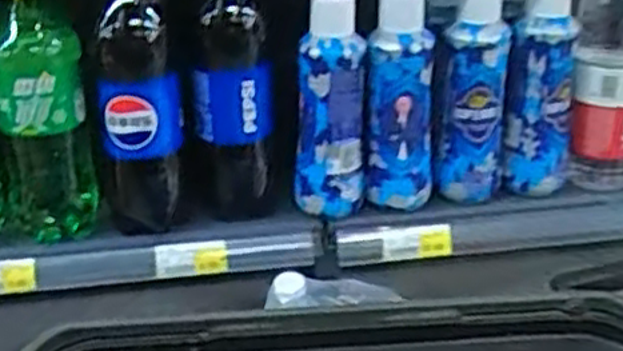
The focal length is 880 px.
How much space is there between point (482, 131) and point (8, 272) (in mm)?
617

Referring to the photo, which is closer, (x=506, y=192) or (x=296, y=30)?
(x=296, y=30)

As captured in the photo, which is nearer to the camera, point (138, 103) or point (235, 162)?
point (138, 103)

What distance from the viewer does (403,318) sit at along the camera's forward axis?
0.605 metres

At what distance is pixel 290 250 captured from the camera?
1.098 metres

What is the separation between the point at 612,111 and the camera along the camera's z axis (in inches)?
46.45

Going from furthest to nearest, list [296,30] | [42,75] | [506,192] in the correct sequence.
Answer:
1. [506,192]
2. [296,30]
3. [42,75]

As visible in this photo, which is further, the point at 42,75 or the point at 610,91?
the point at 610,91

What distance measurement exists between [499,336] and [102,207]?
0.645 m

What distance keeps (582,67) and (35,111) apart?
67.2 cm

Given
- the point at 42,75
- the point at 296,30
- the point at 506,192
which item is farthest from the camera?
the point at 506,192

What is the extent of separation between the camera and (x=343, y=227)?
113.7 centimetres

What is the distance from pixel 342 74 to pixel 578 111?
1.087 ft

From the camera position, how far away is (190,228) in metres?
1.099

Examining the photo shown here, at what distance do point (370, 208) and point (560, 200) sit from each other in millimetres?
252

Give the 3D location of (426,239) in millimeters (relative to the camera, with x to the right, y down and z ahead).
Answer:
(144, 81, 1137)

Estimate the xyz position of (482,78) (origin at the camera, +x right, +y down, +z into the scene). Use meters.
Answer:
(0.212, -0.122, 1.118)

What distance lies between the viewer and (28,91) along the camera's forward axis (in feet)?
3.208

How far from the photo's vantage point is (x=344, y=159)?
1.108 m

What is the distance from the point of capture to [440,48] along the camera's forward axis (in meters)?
1.141

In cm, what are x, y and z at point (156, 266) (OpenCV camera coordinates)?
(-18.9, 11.1, 107.7)

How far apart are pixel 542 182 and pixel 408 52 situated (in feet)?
0.851

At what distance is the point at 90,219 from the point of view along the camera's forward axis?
3.595 ft
